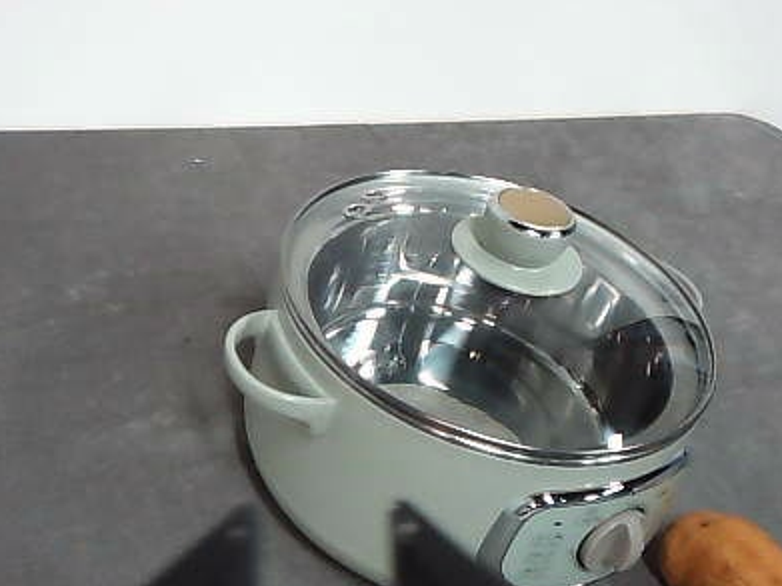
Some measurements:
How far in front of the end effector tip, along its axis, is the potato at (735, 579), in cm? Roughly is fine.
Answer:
about 30 cm
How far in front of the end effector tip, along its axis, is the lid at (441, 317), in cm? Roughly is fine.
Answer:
about 43 cm
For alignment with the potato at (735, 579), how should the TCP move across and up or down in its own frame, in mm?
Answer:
220 mm right and 216 mm down
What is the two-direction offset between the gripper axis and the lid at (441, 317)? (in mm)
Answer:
73 mm right and 110 mm down
